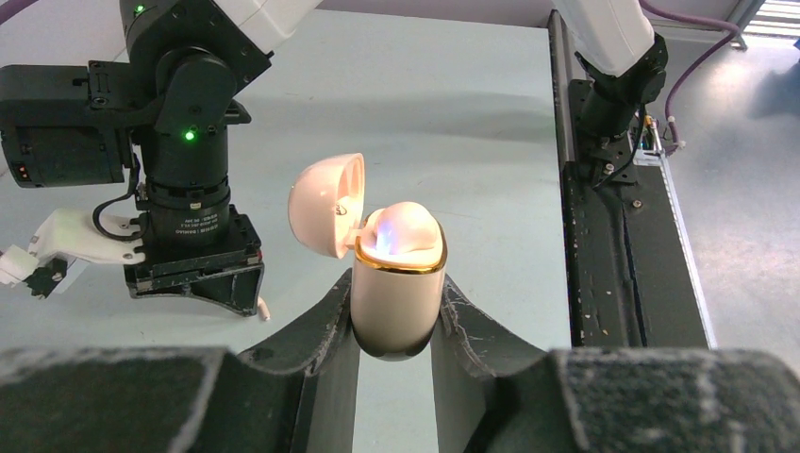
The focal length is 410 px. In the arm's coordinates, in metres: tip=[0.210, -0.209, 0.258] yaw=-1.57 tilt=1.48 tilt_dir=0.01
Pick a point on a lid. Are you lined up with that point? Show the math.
Lid: pixel (325, 195)
Going straight down, the gripper lands at: (408, 413)
Error right in the image ~ -0.014 m
Error up in the image ~ -0.013 m (measured parallel to the ground, though from here the point appears above the landing spot)
Image right, in the arm's axes = (cos(yaw), sin(yaw)) = (cos(-1.57), sin(-1.57)) = (0.001, -1.000)
Image up, in the arm's axes = (-sin(yaw), cos(yaw)) = (1.000, 0.001)
Move = error right * image right + error up * image up = -0.014 * (0.001, -1.000) + (-0.013) * (1.000, 0.001) = (-0.013, 0.014) m
Target = tip + move = (0.210, -0.209) + (-0.013, 0.014) = (0.197, -0.195) m
Length of the move = sqrt((-0.013)**2 + 0.014**2) = 0.019 m
Lined up (within 0.02 m)? 0.019 < 0.02, so yes
